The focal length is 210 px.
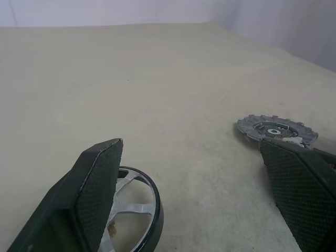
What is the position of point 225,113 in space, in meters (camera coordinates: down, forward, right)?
(-0.018, 0.282, 0.077)

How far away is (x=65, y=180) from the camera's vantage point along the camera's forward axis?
64mm

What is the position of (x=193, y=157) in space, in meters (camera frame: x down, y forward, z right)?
(0.031, 0.209, 0.025)

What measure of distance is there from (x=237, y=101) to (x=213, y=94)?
38 millimetres

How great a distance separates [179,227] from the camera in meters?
0.151

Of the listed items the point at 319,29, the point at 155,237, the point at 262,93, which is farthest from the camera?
the point at 319,29

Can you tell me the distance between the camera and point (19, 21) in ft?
1.707

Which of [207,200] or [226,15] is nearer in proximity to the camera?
[207,200]

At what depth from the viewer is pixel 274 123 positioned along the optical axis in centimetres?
24.0

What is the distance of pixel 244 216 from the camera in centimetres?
16.5

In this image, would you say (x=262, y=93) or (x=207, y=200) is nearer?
(x=207, y=200)

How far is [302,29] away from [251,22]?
20.6cm

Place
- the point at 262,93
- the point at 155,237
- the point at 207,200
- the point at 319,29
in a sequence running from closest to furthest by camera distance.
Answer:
1. the point at 155,237
2. the point at 207,200
3. the point at 262,93
4. the point at 319,29

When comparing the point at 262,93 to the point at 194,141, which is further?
the point at 262,93

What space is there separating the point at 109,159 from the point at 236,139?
0.185m

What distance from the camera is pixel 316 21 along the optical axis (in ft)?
2.659

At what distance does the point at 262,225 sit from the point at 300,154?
0.370 ft

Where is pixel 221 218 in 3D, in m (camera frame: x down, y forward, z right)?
(0.071, 0.161, 0.042)

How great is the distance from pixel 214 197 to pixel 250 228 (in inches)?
1.36

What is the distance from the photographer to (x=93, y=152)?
0.076m

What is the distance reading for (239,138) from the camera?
0.241m

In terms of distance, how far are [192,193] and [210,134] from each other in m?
0.086

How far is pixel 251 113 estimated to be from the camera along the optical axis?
11.39 inches
